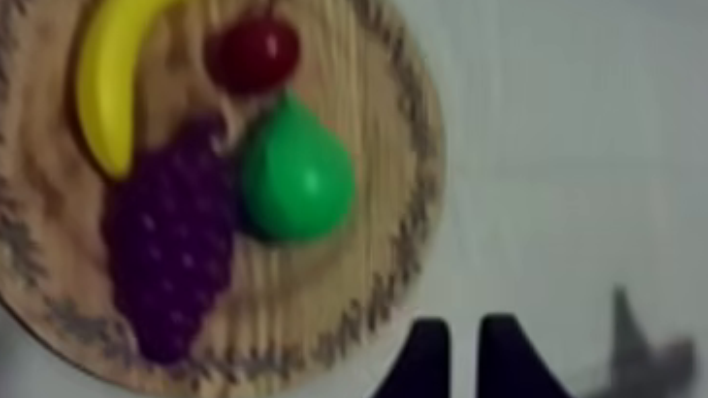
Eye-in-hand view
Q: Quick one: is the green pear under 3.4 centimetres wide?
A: no
